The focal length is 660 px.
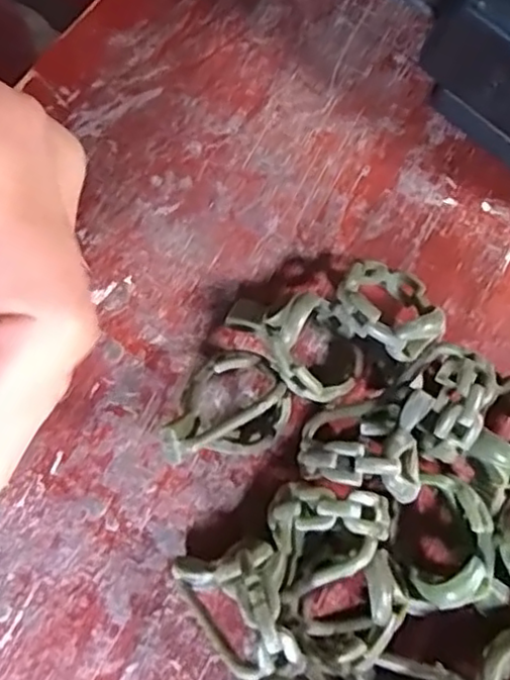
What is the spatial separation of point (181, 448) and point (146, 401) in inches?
1.11

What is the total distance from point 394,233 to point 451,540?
7.8cm

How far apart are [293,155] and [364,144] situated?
21 mm

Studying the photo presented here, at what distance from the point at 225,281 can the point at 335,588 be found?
8.0 centimetres

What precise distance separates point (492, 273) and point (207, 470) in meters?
0.092

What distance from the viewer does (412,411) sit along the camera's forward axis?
16.0cm

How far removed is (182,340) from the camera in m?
0.182

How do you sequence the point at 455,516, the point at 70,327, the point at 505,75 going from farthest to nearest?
the point at 455,516 → the point at 505,75 → the point at 70,327

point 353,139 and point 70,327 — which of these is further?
point 353,139

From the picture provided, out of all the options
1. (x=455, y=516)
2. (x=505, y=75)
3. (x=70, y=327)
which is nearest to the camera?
(x=70, y=327)

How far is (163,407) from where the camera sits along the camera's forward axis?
0.182 metres

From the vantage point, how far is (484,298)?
0.594 feet

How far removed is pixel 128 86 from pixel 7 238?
95 millimetres

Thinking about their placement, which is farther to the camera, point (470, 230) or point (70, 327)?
point (470, 230)

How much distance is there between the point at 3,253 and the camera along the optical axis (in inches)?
4.33

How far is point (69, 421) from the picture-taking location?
18.2cm

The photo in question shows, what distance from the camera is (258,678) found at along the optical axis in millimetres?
155

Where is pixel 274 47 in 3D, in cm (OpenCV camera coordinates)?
(0.6, -8.8, 18.5)

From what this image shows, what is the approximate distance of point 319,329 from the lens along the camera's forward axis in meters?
0.181

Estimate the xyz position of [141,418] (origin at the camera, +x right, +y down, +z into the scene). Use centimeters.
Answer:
(-3.0, 1.8, 18.2)

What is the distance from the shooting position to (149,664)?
180 millimetres

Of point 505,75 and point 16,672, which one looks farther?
point 16,672

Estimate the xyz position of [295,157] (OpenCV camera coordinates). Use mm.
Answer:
(12, -54, 183)
